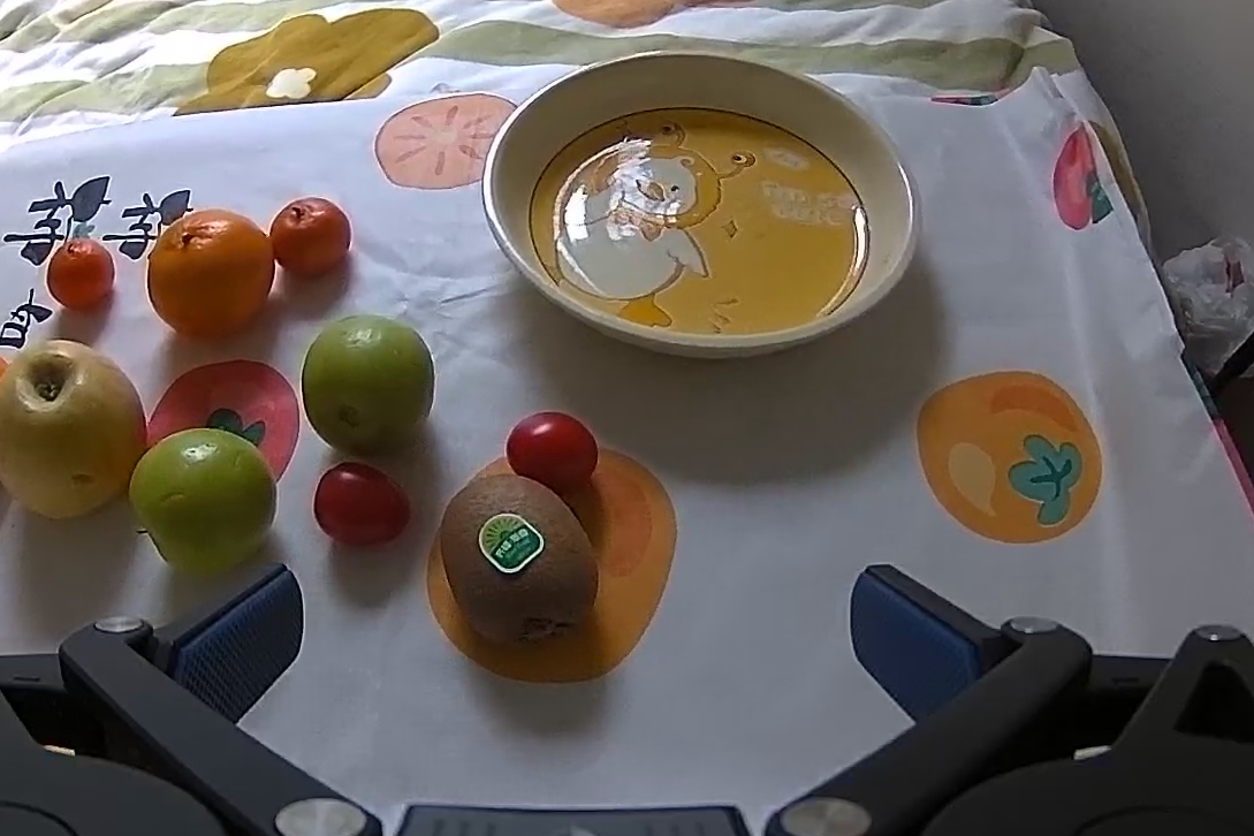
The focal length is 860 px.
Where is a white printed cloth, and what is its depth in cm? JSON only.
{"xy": [790, 492], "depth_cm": 32.6}
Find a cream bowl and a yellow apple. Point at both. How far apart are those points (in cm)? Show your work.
Cream bowl: at (888, 204), depth: about 38.4 cm
Yellow apple: at (65, 428), depth: about 29.4 cm
Difference across the image: about 36.3 cm
Depth difference = 38.4 - 29.4 = 9.0 cm
Total distance = sqrt(difference across the image^2 + depth difference^2) = sqrt(36.3^2 + 9.0^2) = 37.4 cm
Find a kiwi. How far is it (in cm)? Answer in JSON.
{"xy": [519, 557], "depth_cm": 27.5}
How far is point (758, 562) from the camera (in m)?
0.310
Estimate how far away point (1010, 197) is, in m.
0.417
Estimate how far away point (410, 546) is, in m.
0.319
